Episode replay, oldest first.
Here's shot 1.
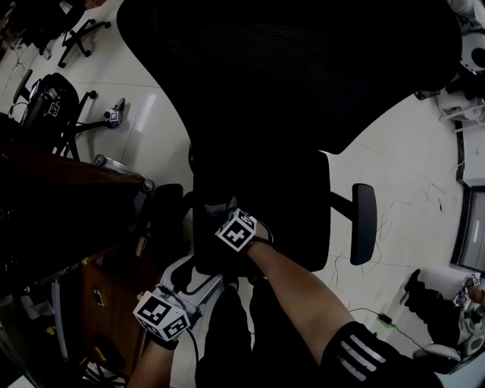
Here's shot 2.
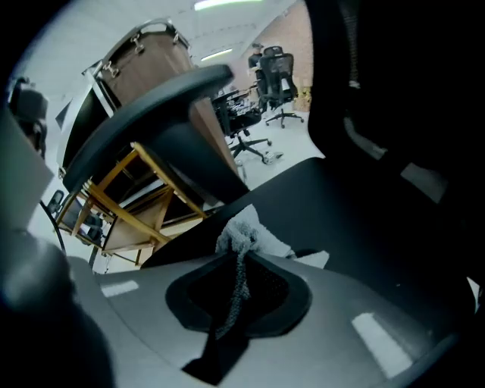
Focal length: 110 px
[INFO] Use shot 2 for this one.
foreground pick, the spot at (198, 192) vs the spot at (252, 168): spot at (198, 192)
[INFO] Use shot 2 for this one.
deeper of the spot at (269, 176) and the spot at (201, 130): spot at (269, 176)
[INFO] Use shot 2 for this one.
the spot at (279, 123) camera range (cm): 181.4
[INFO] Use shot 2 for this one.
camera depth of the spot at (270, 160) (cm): 111.5
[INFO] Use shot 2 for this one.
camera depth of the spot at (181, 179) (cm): 51.6
